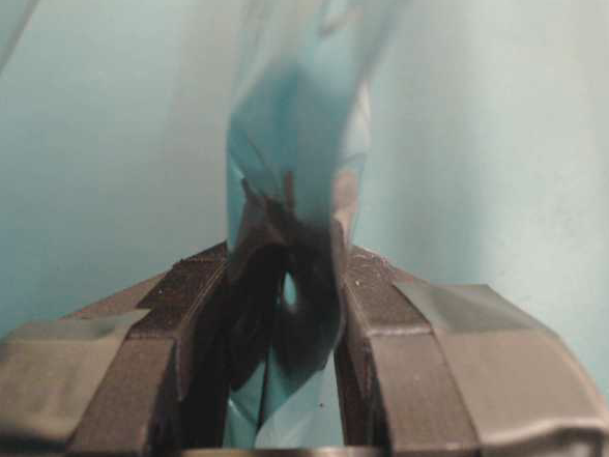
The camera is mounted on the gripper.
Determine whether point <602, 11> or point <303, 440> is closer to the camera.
point <303, 440>
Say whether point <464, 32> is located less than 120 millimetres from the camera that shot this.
no
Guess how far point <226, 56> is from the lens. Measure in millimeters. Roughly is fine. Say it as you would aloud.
two hundred thirty millimetres
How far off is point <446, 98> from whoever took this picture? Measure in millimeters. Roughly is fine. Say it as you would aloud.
two hundred twenty-six millimetres
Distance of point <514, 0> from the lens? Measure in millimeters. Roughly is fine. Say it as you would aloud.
two hundred fifty-three millimetres
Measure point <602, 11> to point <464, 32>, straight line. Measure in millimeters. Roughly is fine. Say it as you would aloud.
fifty-eight millimetres
